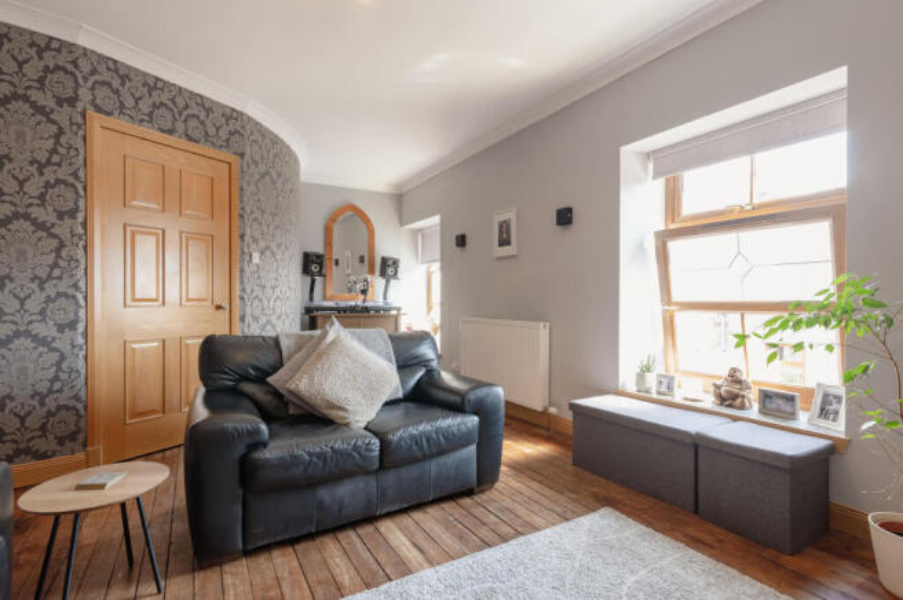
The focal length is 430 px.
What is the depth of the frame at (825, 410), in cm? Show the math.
Edge pixels: (827, 383), (827, 429)
Actual size ≈ 20.6 cm
Size in the image = 429 - 383 = 46 px
Depth = focal length * actual size / size in the image = 430 * 20.6 / 46 = 192.6 cm
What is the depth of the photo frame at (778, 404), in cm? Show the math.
Edge pixels: (757, 401), (799, 408)
Actual size ≈ 21.0 cm
Size in the image = sqrt((799 - 757)^2 + (408 - 401)^2) = 43 px
Depth = focal length * actual size / size in the image = 430 * 21.0 / 43 = 210.0 cm
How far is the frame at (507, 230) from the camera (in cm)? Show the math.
Edge pixels: (505, 210), (506, 257)
Actual size ≈ 40.6 cm
Size in the image = sqrt((506 - 505)^2 + (257 - 210)^2) = 47 px
Depth = focal length * actual size / size in the image = 430 * 40.6 / 47 = 371.4 cm
